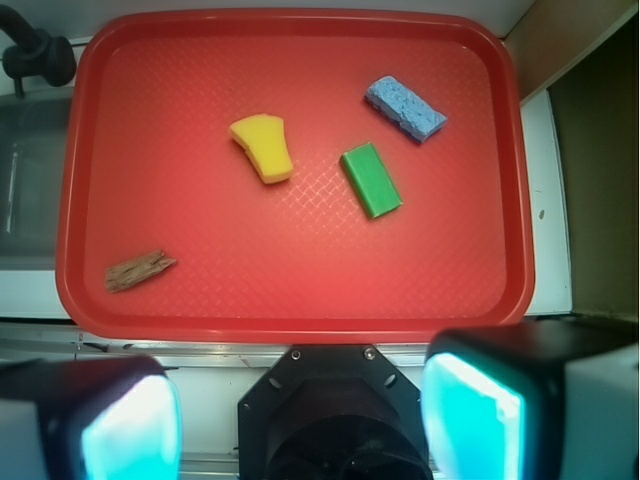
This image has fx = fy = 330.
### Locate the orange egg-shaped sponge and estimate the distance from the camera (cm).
can't see any orange egg-shaped sponge

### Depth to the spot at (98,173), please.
29.6 cm

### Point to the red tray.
(300,309)

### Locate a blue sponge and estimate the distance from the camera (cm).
(404,107), 29.8 cm

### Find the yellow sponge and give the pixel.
(264,146)

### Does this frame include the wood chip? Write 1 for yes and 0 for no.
1

